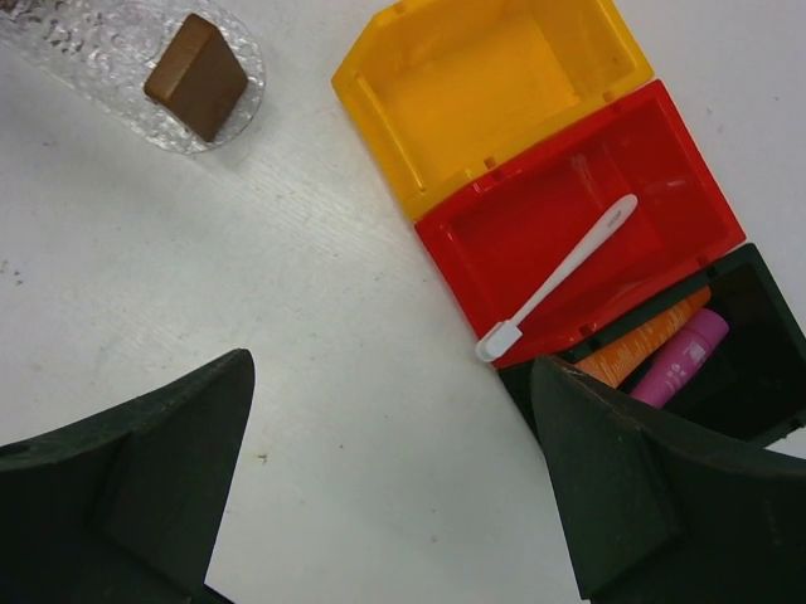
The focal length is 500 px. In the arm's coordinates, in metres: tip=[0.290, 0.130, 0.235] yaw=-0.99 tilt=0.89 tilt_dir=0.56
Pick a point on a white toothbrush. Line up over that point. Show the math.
White toothbrush: at (561, 277)
Where the gripper would land: (386, 332)
Offset right in the image ~ 0.124 m
Offset up in the image ~ 0.042 m
Image right, in the arm's axes = (cos(yaw), sin(yaw)) = (cos(-0.99), sin(-0.99)) = (0.549, -0.836)
Image up, in the arm's axes = (-sin(yaw), cos(yaw)) = (0.836, 0.549)
Move = offset right * image right + offset up * image up = 0.124 * (0.549, -0.836) + 0.042 * (0.836, 0.549) = (0.103, -0.081) m
Goal = tip + move = (0.290, 0.130) + (0.103, -0.081) = (0.393, 0.049) m
Length of the move = sqrt(0.103**2 + (-0.081)**2) = 0.131 m
Lined up to begin with (within 0.02 m)? 0.131 >= 0.02, so no
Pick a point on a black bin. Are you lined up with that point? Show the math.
Black bin: at (756, 315)
Where the gripper would land: (386, 332)
Offset right in the image ~ 0.253 m
Offset up in the image ~ 0.015 m
Image right, in the arm's axes = (cos(yaw), sin(yaw)) = (cos(-0.99), sin(-0.99)) = (0.549, -0.836)
Image up, in the arm's axes = (-sin(yaw), cos(yaw)) = (0.836, 0.549)
Move = offset right * image right + offset up * image up = 0.253 * (0.549, -0.836) + 0.015 * (0.836, 0.549) = (0.151, -0.203) m
Goal = tip + move = (0.290, 0.130) + (0.151, -0.203) = (0.441, -0.073) m
Length of the move = sqrt(0.151**2 + (-0.203)**2) = 0.253 m
Lined up (within 0.02 m)? 0.253 >= 0.02, so no
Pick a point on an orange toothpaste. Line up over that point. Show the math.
Orange toothpaste: at (642, 340)
Where the gripper would land: (386, 332)
Offset right in the image ~ 0.181 m
Offset up in the image ~ -0.004 m
Image right, in the arm's axes = (cos(yaw), sin(yaw)) = (cos(-0.99), sin(-0.99)) = (0.549, -0.836)
Image up, in the arm's axes = (-sin(yaw), cos(yaw)) = (0.836, 0.549)
Move = offset right * image right + offset up * image up = 0.181 * (0.549, -0.836) + (-0.004) * (0.836, 0.549) = (0.096, -0.154) m
Goal = tip + move = (0.290, 0.130) + (0.096, -0.154) = (0.386, -0.024) m
Length of the move = sqrt(0.096**2 + (-0.154)**2) = 0.181 m
Lined up to begin with (within 0.02 m)? 0.181 >= 0.02, so no
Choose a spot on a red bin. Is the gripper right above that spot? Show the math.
Red bin: at (655, 164)
Where the gripper would land: (386, 332)
Offset right in the image ~ 0.189 m
Offset up in the image ~ 0.121 m
Image right, in the arm's axes = (cos(yaw), sin(yaw)) = (cos(-0.99), sin(-0.99)) = (0.549, -0.836)
Image up, in the arm's axes = (-sin(yaw), cos(yaw)) = (0.836, 0.549)
Move = offset right * image right + offset up * image up = 0.189 * (0.549, -0.836) + 0.121 * (0.836, 0.549) = (0.205, -0.092) m
Goal = tip + move = (0.290, 0.130) + (0.205, -0.092) = (0.495, 0.038) m
Length of the move = sqrt(0.205**2 + (-0.092)**2) = 0.225 m
Lined up (within 0.02 m)? 0.225 >= 0.02, so no
